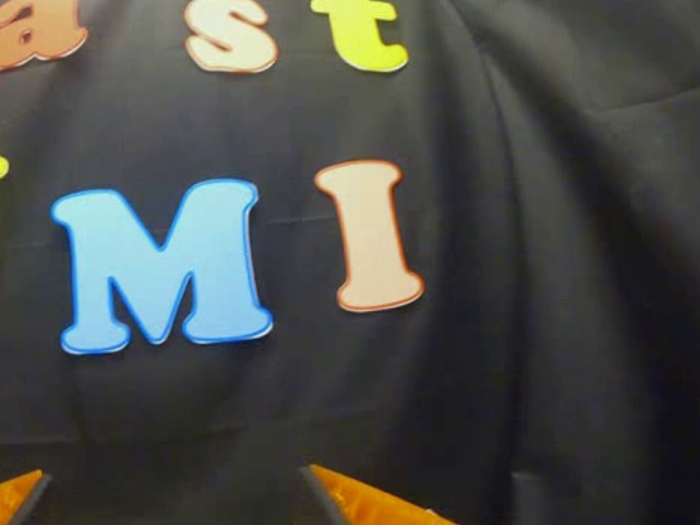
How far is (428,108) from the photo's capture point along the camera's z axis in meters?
0.97

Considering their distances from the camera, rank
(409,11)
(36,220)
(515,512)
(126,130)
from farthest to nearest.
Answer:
(409,11) > (515,512) > (126,130) > (36,220)

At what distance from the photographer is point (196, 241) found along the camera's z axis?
752mm

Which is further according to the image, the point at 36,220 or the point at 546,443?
the point at 546,443

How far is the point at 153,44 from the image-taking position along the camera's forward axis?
2.510 feet

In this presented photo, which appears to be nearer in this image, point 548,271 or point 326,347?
point 326,347

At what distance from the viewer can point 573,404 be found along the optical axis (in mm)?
820

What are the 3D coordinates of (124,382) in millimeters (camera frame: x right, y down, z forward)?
(-342, 218, 684)

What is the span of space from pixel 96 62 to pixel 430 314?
2.611ft

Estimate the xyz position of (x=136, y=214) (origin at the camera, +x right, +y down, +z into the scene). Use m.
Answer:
(-0.332, -0.091, 0.719)

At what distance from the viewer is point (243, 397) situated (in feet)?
2.47

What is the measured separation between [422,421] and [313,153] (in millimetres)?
587

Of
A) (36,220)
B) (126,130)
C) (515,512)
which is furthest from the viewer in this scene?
(515,512)

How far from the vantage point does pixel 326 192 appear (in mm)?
850

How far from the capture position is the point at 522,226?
37.73 inches

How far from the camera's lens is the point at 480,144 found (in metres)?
0.98

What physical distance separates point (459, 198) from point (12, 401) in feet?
2.98

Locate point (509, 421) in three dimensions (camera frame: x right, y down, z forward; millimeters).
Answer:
(353, 355, 934)

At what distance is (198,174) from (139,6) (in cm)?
42.5

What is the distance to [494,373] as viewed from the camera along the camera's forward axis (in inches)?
36.52

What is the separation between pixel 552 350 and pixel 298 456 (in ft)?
1.71

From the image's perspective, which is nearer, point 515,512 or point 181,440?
point 181,440

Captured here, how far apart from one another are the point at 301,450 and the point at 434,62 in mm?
936
